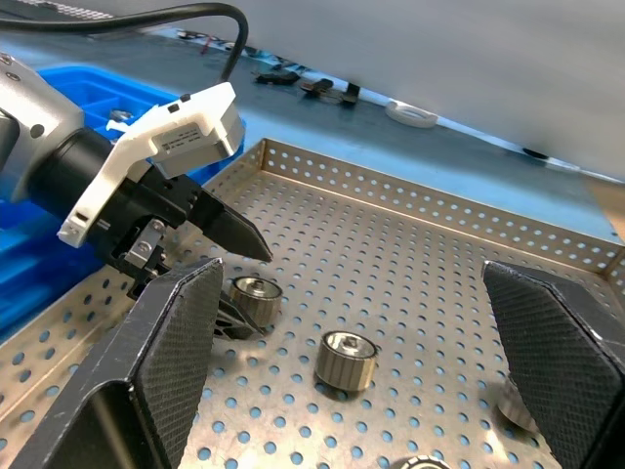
**camera to point (57, 192) distance pls
a. 0.20 m b. 0.10 m**
a

**Tell me the distance between the camera and point (166, 268).
a. 1.82 m b. 0.46 m c. 0.23 m d. 0.92 m**
c

**Please estimate how far point (166, 268) lies from point (57, 192).
a. 0.14 m b. 0.04 m c. 0.02 m d. 0.07 m**
d

